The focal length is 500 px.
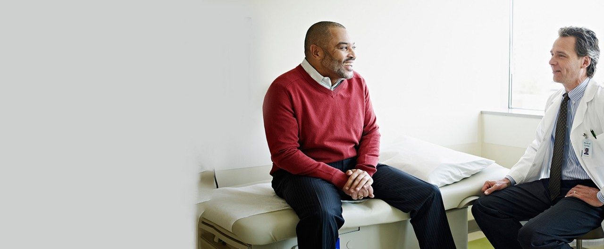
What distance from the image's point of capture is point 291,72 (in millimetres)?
2025

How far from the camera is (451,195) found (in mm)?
2109

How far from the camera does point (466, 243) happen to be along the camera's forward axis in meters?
2.24

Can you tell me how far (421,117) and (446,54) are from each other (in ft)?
1.37

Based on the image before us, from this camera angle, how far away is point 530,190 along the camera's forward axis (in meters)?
2.06

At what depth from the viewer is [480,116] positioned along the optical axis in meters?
3.18

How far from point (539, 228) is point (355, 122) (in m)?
0.79

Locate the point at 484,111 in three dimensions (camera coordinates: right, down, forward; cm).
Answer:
(114, -8, 314)

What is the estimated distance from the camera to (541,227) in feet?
5.84

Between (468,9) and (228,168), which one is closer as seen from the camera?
(228,168)

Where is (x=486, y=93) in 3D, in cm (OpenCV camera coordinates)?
(117, -20, 318)

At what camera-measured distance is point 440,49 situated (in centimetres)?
297

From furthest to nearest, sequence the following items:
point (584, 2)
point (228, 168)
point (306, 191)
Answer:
1. point (584, 2)
2. point (228, 168)
3. point (306, 191)

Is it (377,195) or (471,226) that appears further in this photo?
(471,226)

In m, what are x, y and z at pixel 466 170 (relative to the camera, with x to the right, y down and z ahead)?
(0.75, 0.21, 2.27)

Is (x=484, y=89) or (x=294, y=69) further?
(x=484, y=89)

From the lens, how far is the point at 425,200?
192cm

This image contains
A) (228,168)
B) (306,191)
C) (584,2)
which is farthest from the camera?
(584,2)

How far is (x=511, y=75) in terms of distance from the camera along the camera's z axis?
3.22 meters

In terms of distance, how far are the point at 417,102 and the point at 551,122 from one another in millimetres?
940

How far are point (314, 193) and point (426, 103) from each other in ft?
4.63

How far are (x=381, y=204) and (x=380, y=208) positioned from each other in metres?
0.04

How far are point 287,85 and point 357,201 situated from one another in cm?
53
